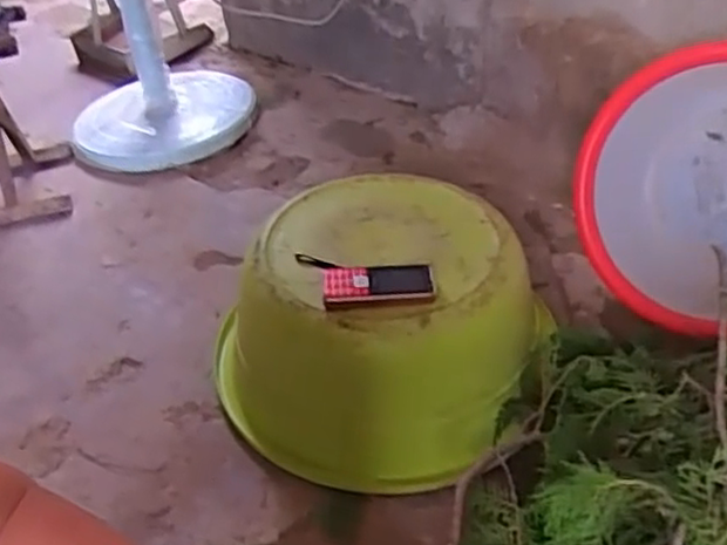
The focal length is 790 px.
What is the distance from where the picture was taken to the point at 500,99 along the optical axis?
133.6cm

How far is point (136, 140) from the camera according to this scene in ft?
4.926

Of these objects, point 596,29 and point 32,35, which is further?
point 32,35

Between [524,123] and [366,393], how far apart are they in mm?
642

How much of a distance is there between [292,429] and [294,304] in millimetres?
157

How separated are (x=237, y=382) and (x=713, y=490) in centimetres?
53.4

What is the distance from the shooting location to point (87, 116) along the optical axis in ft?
5.228

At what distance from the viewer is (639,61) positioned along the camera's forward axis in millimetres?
1118

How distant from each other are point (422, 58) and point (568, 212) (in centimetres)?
39.8

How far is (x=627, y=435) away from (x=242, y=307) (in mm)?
451

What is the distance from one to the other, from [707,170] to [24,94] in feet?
4.665

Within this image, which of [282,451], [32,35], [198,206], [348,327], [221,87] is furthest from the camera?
[32,35]

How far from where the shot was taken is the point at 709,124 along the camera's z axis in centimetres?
108.4

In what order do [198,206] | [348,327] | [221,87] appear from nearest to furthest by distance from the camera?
1. [348,327]
2. [198,206]
3. [221,87]

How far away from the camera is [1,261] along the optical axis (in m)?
1.282

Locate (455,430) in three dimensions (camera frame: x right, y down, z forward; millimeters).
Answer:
(102, 177, 896)

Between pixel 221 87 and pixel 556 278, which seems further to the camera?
pixel 221 87

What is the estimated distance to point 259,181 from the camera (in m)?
1.420

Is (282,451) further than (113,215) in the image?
No

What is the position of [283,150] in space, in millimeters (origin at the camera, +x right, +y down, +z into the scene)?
(-150, -228, 1461)

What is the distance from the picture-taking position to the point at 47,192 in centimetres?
140.3

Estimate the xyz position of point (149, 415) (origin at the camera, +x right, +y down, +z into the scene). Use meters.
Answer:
(-0.272, 0.182, 0.991)

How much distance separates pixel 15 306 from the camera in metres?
1.180
